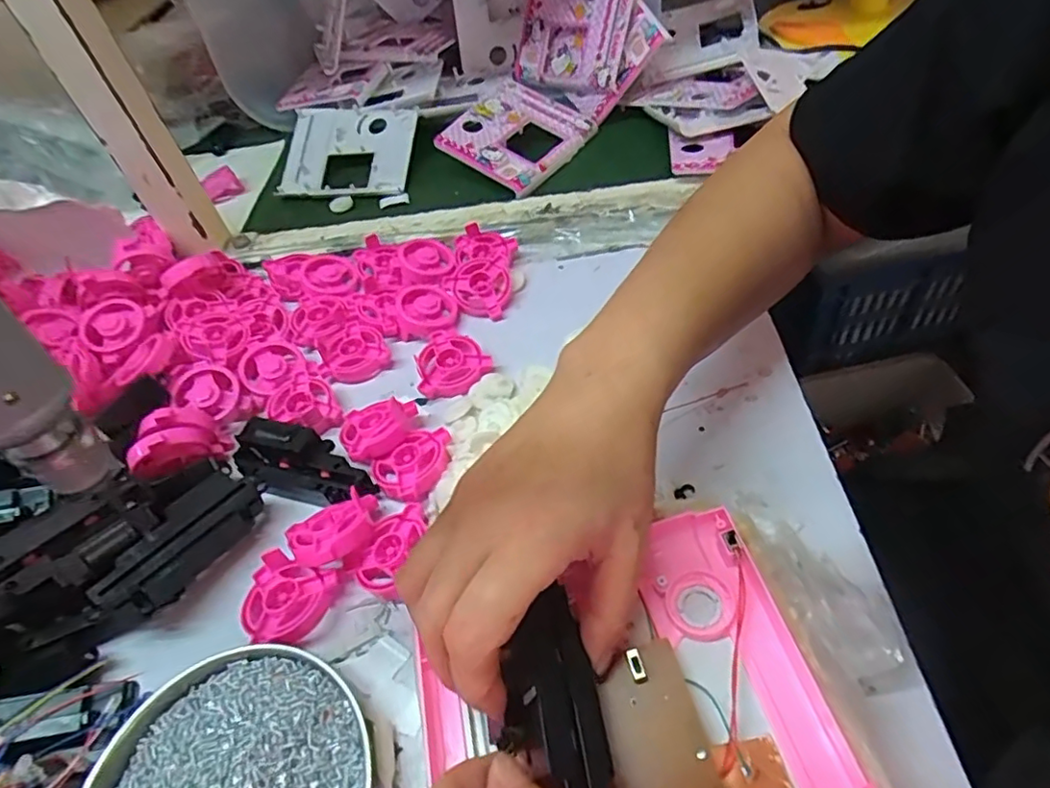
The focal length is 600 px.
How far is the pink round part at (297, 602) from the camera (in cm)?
33.9
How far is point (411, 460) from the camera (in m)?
0.381
